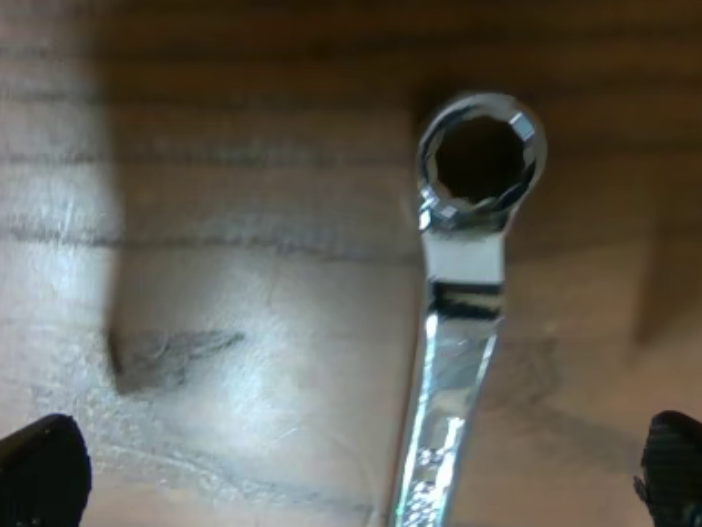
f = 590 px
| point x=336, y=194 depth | 0.093 metres |
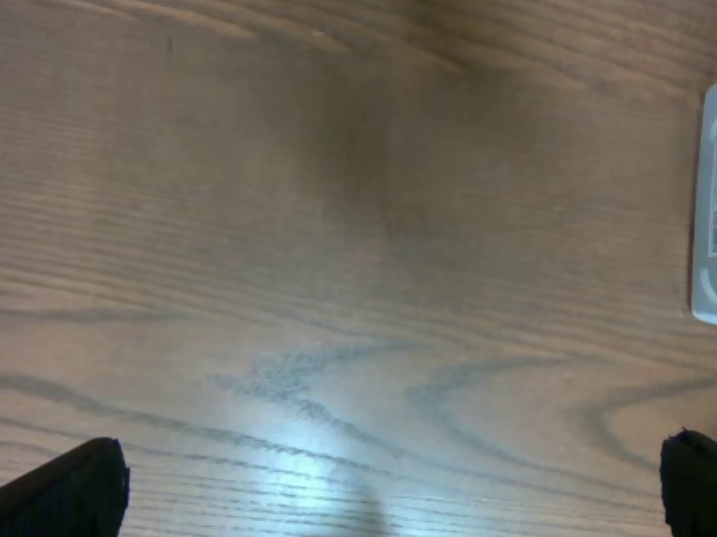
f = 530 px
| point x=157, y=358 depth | 0.338 metres |
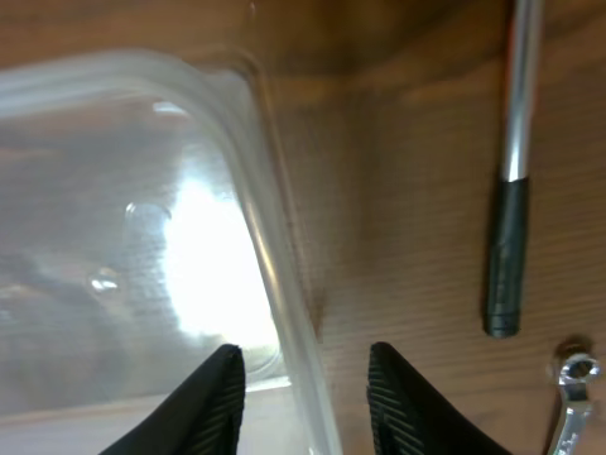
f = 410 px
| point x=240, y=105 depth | 0.157 metres |
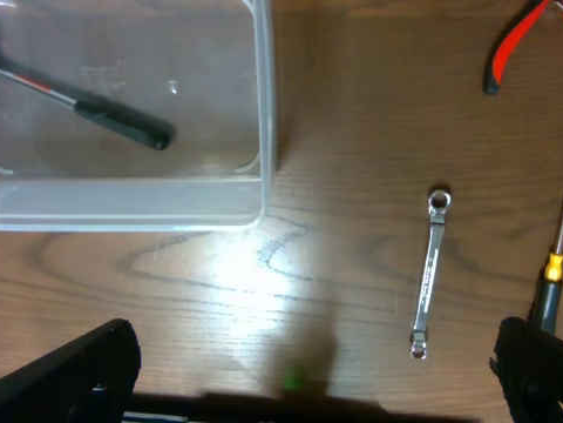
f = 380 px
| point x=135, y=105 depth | 0.339 metres |
